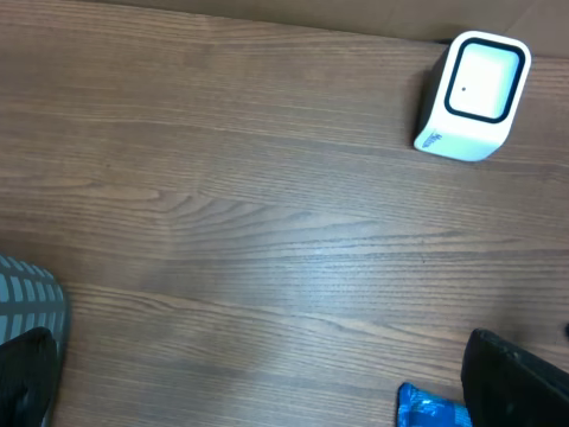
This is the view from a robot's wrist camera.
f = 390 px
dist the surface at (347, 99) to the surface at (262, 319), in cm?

30 centimetres.

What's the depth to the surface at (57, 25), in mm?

497 millimetres.

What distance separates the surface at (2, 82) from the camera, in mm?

476 millimetres.

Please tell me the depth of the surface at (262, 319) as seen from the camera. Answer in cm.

44 centimetres.

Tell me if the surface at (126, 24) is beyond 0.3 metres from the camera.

Yes.

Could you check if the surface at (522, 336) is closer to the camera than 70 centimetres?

Yes.

